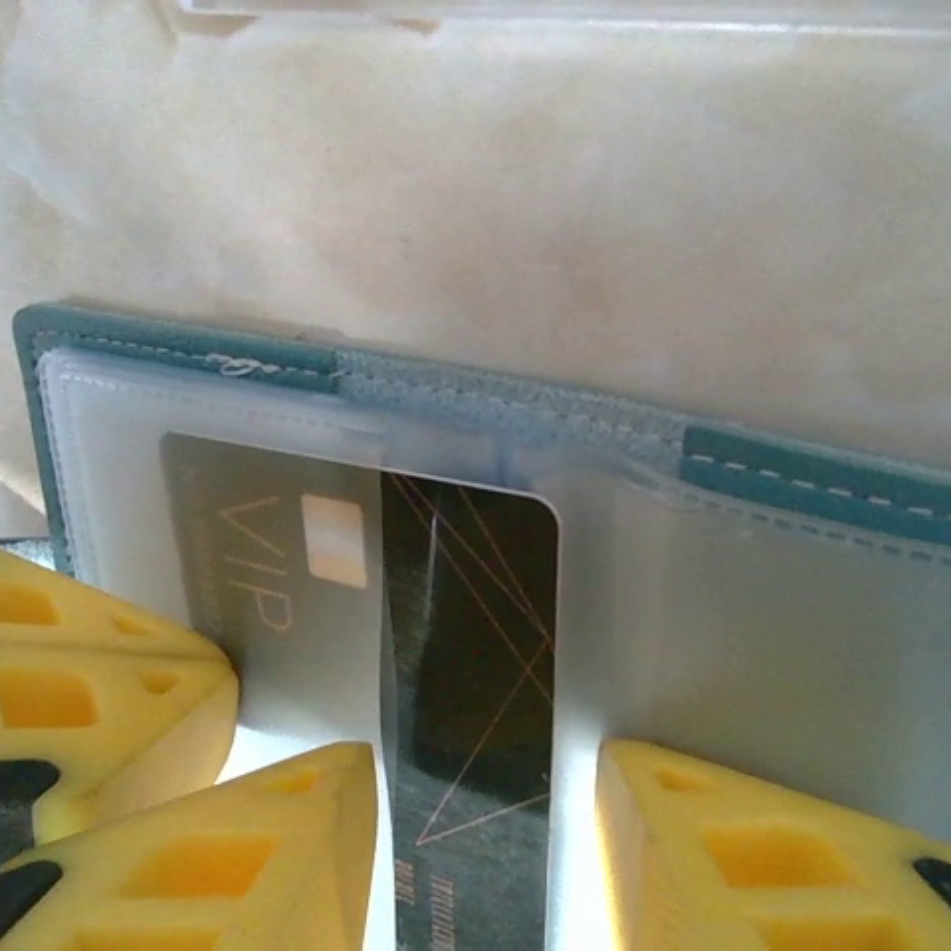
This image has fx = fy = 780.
lateral correction for the grey credit card at (314, 559) ... left
remaining fingertip advance to the grey credit card at (314, 559) (centimetres) ... 1.3
